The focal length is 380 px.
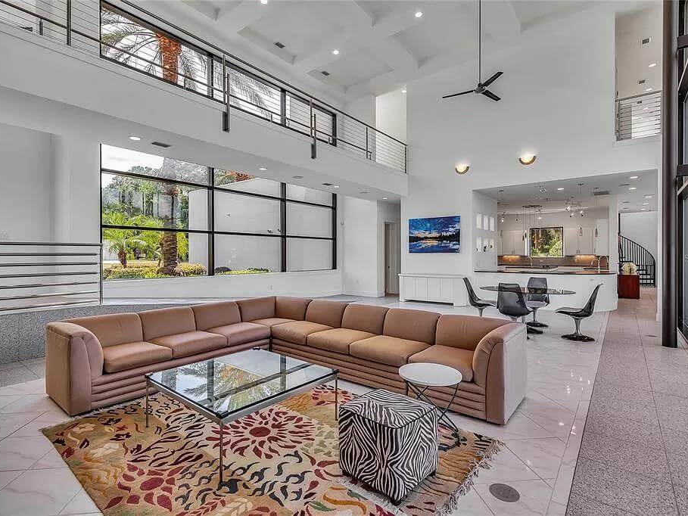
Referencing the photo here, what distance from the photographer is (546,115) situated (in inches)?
331

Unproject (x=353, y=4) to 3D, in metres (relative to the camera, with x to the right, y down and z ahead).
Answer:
(0.18, -5.17, 7.69)

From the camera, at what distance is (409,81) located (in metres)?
10.4

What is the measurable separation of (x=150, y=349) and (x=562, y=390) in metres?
4.05

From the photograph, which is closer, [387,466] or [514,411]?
[387,466]

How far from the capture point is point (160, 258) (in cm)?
744

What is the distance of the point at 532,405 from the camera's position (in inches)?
133

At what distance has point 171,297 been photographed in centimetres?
748

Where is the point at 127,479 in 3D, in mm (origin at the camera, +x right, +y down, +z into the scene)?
(-1303, 1331, 2257)

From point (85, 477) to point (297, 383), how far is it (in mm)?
1407

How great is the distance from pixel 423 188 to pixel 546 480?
8477 mm

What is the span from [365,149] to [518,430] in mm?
8259

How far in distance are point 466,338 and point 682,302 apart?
4623 millimetres

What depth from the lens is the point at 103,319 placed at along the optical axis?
12.4 ft

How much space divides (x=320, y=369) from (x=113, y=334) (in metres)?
2.18

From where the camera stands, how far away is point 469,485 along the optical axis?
87.1 inches

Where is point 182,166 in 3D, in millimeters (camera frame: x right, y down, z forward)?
(-3369, -1912, 7810)

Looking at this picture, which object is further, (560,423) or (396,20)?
(396,20)

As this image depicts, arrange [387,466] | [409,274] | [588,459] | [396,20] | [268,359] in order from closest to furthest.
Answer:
[387,466] → [588,459] → [268,359] → [396,20] → [409,274]

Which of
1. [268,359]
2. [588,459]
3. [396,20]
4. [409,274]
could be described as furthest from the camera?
[409,274]

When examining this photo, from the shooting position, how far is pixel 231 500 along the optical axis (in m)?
2.07

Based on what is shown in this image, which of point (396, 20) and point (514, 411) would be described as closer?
point (514, 411)

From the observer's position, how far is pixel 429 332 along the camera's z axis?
155 inches
